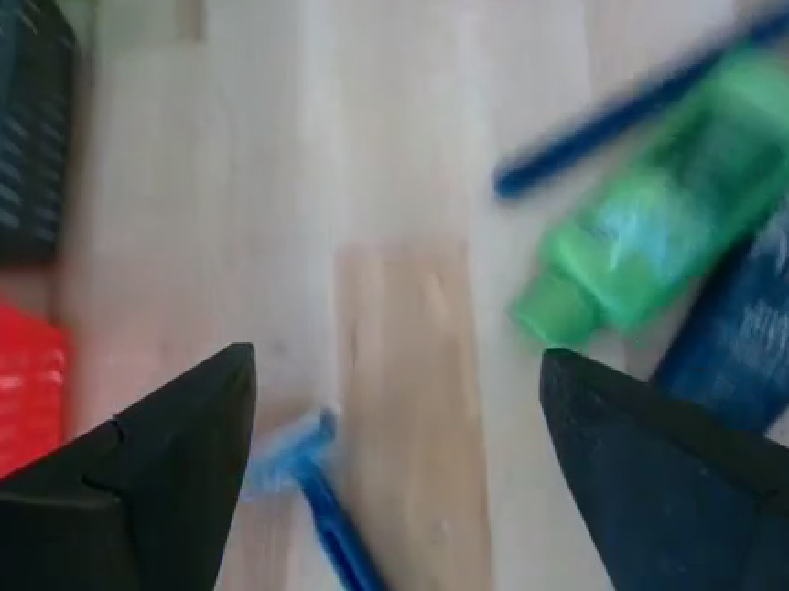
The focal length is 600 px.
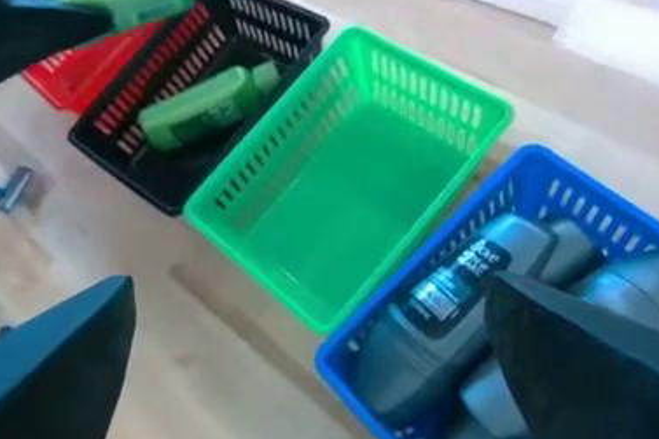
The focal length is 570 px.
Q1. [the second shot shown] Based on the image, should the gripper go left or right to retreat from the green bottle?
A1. right

